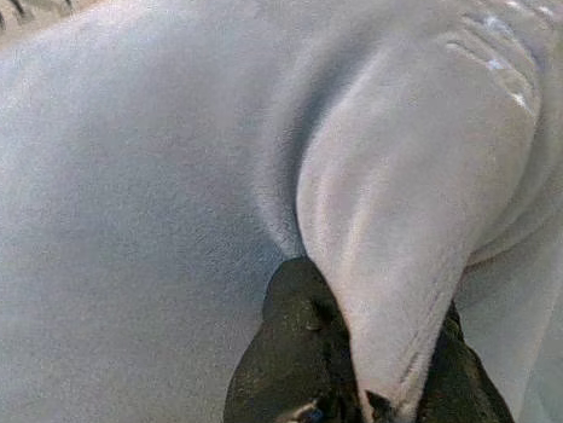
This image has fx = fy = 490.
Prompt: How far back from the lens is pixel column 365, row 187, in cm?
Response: 8.2 centimeters.

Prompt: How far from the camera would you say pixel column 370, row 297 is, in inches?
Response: 2.7 inches.

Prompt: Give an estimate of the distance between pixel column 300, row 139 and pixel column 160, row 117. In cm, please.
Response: 3.2 centimeters.

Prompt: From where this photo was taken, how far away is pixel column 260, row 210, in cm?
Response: 10.0 centimeters.

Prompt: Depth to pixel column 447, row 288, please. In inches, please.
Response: 2.6 inches.

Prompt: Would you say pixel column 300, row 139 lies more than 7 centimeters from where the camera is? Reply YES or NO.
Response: YES.

